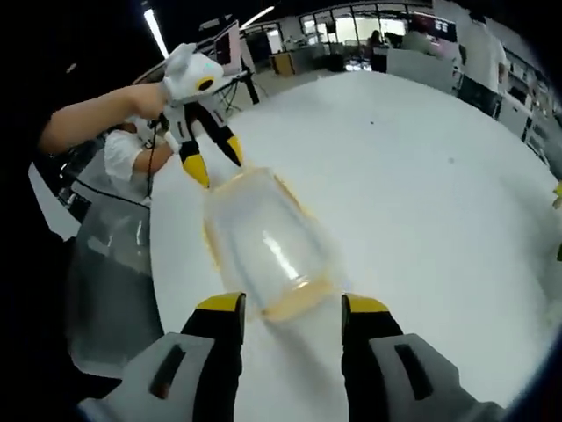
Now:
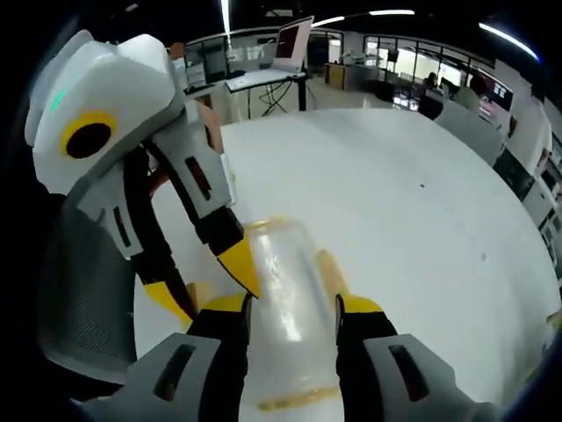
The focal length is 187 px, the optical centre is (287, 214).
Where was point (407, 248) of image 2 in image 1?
[369, 171]
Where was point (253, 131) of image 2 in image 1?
hidden
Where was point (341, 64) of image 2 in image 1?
[284, 52]
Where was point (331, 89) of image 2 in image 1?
[282, 77]
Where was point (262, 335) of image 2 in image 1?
[265, 274]
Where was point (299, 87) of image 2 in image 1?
[247, 85]
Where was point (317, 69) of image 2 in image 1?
[265, 63]
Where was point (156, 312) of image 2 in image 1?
[177, 296]
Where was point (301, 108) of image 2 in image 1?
[255, 102]
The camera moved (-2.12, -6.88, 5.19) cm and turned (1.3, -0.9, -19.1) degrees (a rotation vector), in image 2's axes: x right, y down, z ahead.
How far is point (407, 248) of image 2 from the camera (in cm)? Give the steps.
Match in image 1: (369, 171)
Lens distortion: too large to triangulate
Depth: about 23.9 cm
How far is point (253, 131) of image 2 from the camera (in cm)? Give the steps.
Match in image 1: hidden, so can't triangulate
Depth: about 52.6 cm
